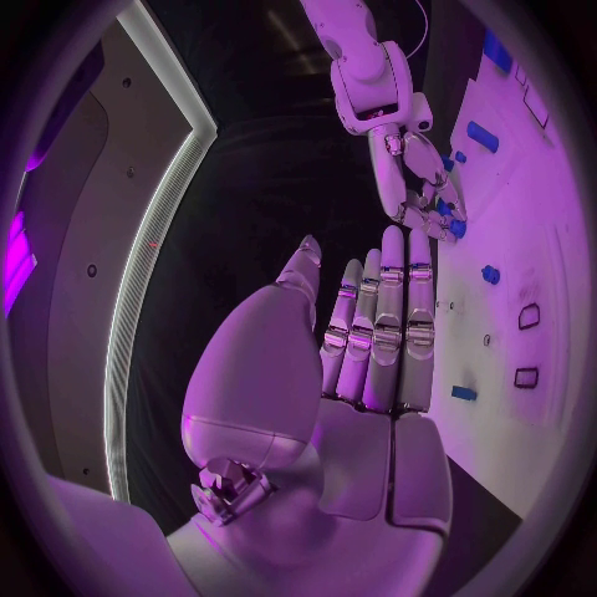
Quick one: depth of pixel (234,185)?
About 85.5 centimetres
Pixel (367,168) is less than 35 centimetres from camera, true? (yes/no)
No
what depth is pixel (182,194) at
About 101.2 centimetres
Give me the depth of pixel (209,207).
About 88.4 centimetres
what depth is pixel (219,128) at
About 100.8 centimetres
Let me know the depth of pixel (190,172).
About 100.9 centimetres
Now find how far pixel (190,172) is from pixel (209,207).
About 48.2 centimetres
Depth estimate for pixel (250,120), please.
About 92.9 centimetres
